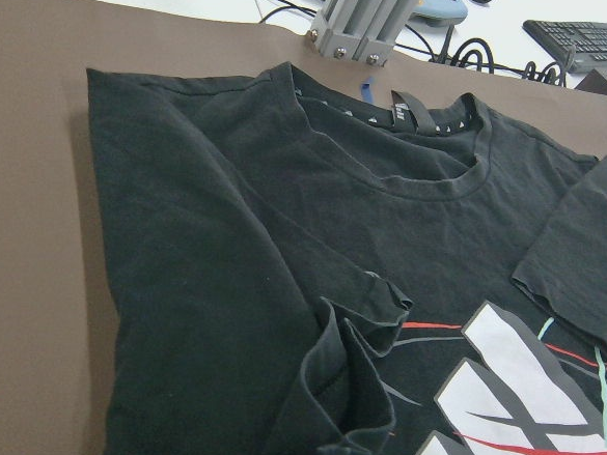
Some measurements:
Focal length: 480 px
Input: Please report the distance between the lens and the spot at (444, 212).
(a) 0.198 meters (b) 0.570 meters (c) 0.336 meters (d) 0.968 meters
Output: c
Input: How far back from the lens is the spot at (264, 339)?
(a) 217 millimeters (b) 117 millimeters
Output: a
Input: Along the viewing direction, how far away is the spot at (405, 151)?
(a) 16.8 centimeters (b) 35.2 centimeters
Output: b
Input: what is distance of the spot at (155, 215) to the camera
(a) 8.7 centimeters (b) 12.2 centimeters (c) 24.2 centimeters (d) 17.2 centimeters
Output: c
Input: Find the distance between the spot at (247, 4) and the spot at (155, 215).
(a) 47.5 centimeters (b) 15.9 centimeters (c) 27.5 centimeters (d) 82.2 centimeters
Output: a
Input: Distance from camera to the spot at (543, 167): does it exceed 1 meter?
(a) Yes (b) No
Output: b
